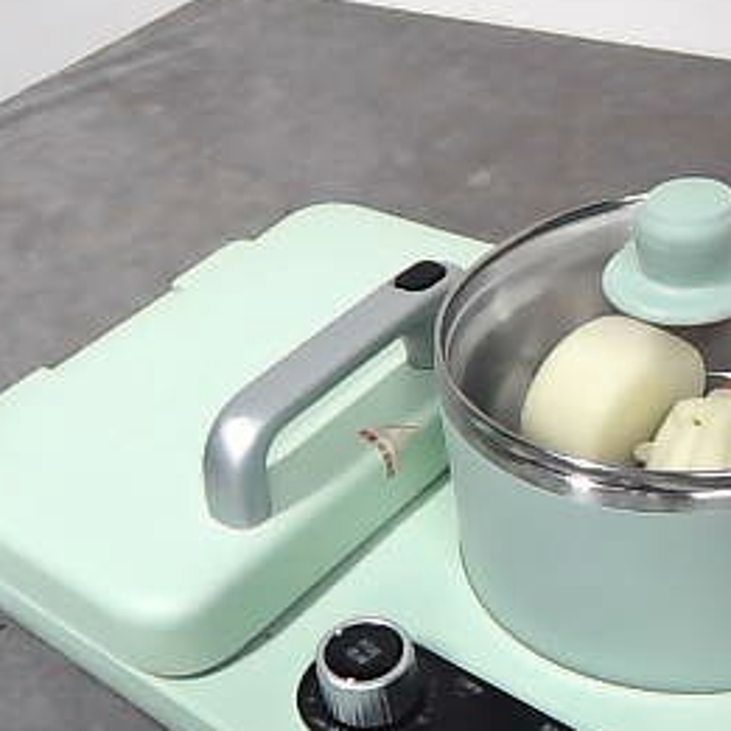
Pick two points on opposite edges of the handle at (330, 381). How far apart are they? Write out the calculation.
True size ≈ 13.1 cm
Opposite edges: (207, 497), (455, 266)
Apparent size = sqrt((455 - 207)^2 + (497 - 266)^2) = 339 px
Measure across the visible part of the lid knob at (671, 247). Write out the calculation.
True size ≈ 4.1 cm
Opposite edges: (648, 195), (705, 323)
Apparent size = sqrt((705 - 648)^2 + (323 - 195)^2) = 140 px
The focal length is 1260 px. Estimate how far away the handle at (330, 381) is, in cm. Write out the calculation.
Distance = focal length * true size / apparent size = 1260 * 13.1 / 339 = 48.7 cm
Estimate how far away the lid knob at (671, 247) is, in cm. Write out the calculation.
Distance = focal length * true size / apparent size = 1260 * 4.1 / 140 = 36.9 cm
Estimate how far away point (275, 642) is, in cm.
44.7
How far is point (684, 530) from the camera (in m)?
0.355
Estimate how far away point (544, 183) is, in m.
0.778
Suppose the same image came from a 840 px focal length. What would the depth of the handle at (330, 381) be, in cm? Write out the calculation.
Distance = focal length * true size / apparent size = 840 * 13.1 / 339 = 32.5 cm
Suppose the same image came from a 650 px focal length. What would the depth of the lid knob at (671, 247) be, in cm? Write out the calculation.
Distance = focal length * true size / apparent size = 650 * 4.1 / 140 = 19.0 cm
